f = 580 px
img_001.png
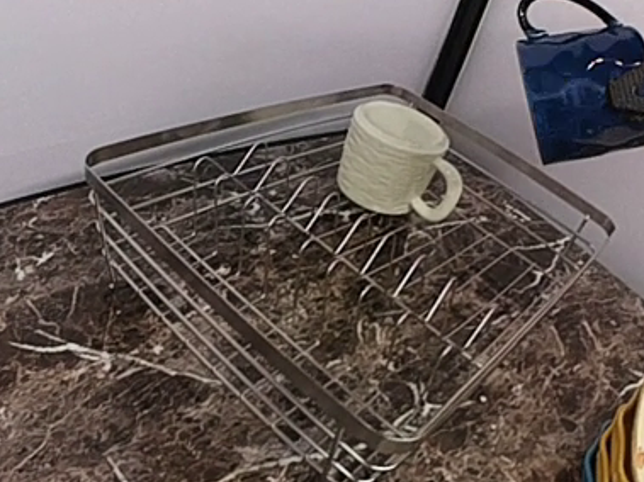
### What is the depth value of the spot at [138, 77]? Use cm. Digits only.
56.7

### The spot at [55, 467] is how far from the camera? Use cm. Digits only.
32.2

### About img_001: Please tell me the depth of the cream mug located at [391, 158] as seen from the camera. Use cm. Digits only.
55.3

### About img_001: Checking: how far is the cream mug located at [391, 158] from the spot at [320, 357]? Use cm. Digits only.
20.9

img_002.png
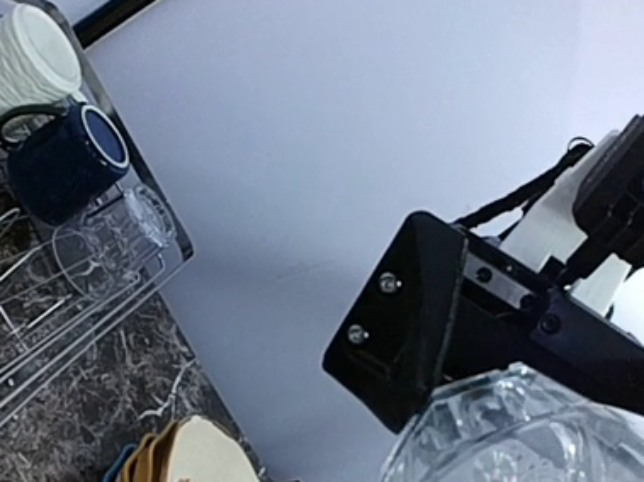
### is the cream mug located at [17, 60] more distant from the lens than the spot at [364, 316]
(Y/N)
Y.

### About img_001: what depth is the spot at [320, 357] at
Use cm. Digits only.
45.4

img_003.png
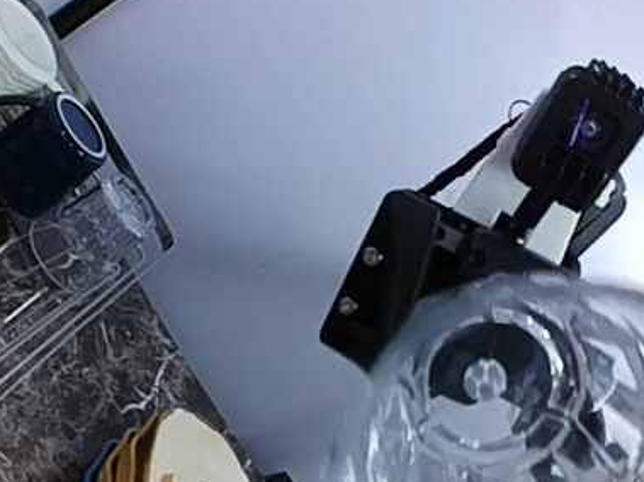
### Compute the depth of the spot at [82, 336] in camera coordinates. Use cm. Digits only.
51.6

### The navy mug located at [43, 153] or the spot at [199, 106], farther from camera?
spot at [199, 106]

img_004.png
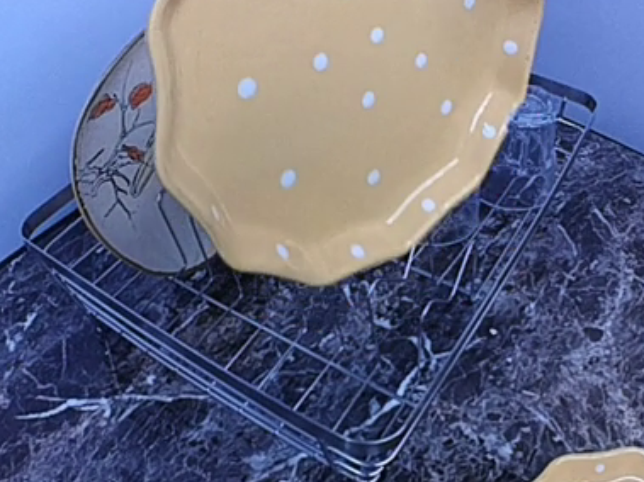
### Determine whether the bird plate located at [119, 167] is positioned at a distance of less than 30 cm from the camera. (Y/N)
N.

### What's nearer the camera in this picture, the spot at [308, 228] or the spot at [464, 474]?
spot at [308, 228]

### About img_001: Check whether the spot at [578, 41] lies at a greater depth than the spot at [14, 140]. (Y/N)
N.

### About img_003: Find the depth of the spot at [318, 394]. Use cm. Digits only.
78.7

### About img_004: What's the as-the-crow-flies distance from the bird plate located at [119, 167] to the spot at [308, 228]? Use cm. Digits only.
20.8

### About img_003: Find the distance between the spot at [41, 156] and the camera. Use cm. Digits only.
45.1

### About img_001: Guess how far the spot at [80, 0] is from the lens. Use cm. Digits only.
47.5

